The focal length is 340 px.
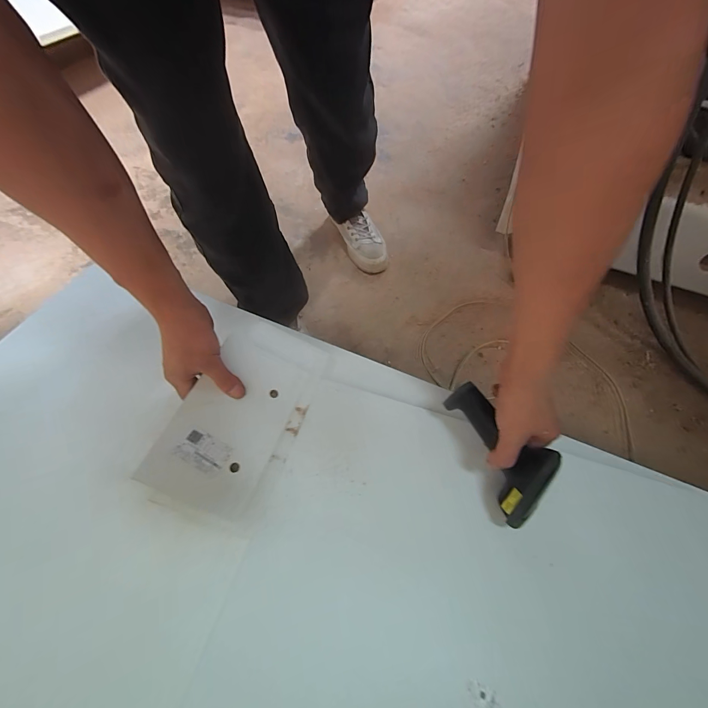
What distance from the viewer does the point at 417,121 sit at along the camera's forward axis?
1.427m

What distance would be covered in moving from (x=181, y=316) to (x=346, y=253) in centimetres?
63.9

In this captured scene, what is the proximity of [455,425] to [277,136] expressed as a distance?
1.222 meters

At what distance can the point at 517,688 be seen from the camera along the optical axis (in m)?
0.435

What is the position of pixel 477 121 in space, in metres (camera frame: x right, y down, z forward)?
(0.502, -0.950, 1.394)

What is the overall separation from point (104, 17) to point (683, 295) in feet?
4.210

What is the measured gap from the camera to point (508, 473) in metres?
0.397

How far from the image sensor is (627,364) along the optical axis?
0.777 m

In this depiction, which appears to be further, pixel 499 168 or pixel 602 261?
pixel 499 168

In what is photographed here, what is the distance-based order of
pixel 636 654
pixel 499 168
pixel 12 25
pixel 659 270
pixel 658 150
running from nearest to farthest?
pixel 658 150 → pixel 12 25 → pixel 636 654 → pixel 659 270 → pixel 499 168

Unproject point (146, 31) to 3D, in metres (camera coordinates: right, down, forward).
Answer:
(-0.191, -0.295, 0.313)

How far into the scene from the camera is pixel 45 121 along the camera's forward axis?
253 mm

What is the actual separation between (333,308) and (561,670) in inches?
28.35

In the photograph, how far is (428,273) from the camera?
0.937 metres

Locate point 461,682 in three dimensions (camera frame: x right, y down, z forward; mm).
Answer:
(147, 450, 468)

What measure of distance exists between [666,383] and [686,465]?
7.91 inches

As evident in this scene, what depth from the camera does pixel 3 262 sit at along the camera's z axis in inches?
34.81

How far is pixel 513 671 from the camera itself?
1.463 feet

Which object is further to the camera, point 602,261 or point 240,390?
point 240,390

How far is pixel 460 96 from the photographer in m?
1.544

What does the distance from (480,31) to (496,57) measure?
28.8cm

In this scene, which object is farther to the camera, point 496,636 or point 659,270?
point 659,270

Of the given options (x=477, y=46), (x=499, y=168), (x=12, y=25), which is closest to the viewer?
(x=12, y=25)
